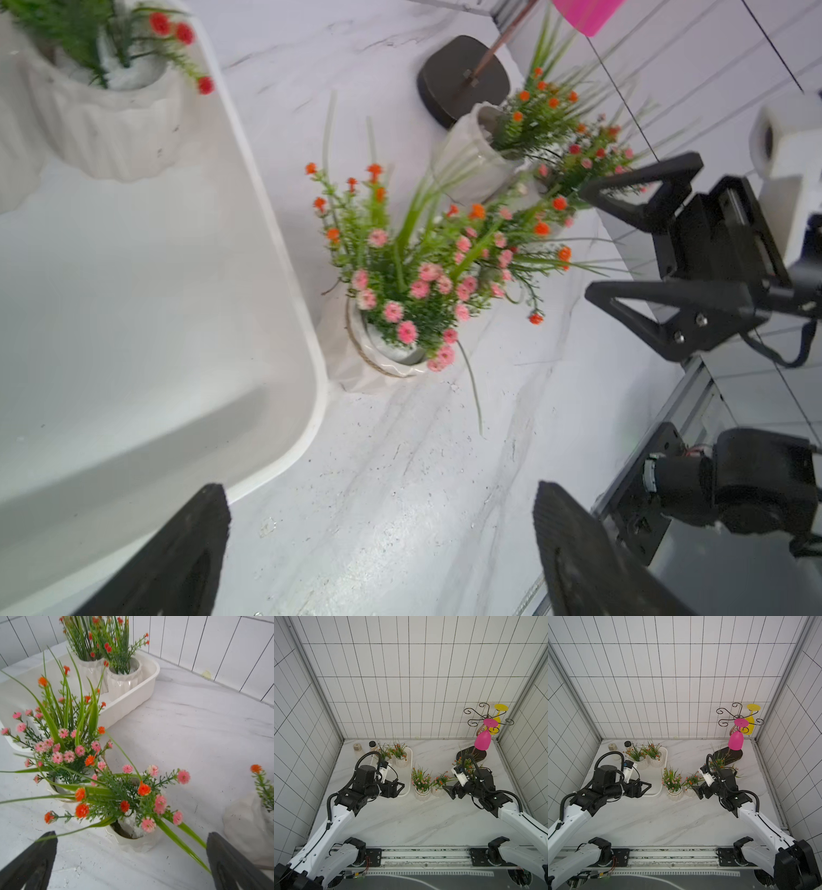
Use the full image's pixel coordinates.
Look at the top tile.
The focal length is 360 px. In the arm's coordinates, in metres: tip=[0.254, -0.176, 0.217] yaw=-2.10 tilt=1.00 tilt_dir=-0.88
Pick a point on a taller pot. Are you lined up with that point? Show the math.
Taller pot: at (390, 357)
Going straight down, the gripper lands at: (261, 487)
Gap right in the picture ≈ 0.078 m
Gap up in the picture ≈ 0.077 m
Picture right, in the arm's axes = (cos(yaw), sin(yaw)) = (cos(-2.10), sin(-2.10)) = (-0.505, -0.863)
Picture up, in the arm's axes = (-sin(yaw), cos(yaw)) = (0.863, -0.505)
Move = gap right × picture right + gap up × picture up = 0.078 × (-0.505, -0.863) + 0.077 × (0.863, -0.505) = (0.027, -0.106) m
Target = tip + move = (0.254, -0.176) + (0.027, -0.106) = (0.281, -0.282) m
Distance to move = √(0.027² + (-0.106)²) = 0.109 m
Lined up (within 0.02 m)? 0.109 ≥ 0.02, so no
